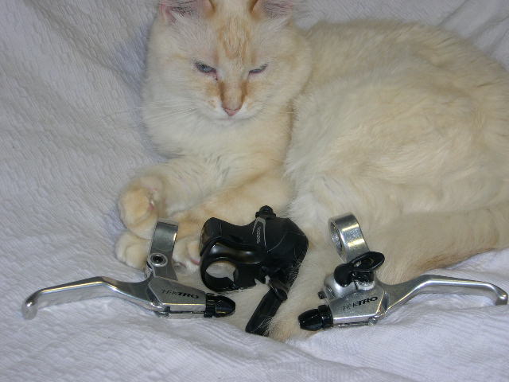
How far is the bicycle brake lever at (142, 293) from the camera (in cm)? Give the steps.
Edge pixels: (22, 305), (236, 305)
Physical size ≈ 15.7 cm
Size in the image = 236 - 22 = 214 px
Focal length ≈ 980 px
Depth = focal length * physical size / size in the image = 980 * 15.7 / 214 = 71.9 cm
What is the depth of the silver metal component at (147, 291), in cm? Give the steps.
Edge pixels: (22, 304), (233, 303)
Physical size ≈ 15.6 cm
Size in the image = sqrt((233 - 22)^2 + (304 - 303)^2) = 211 px
Depth = focal length * physical size / size in the image = 980 * 15.6 / 211 = 72.5 cm
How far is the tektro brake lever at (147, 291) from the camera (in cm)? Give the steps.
Edge pixels: (22, 305), (236, 305)
Physical size ≈ 15.8 cm
Size in the image = 236 - 22 = 214 px
Depth = focal length * physical size / size in the image = 980 * 15.8 / 214 = 72.4 cm
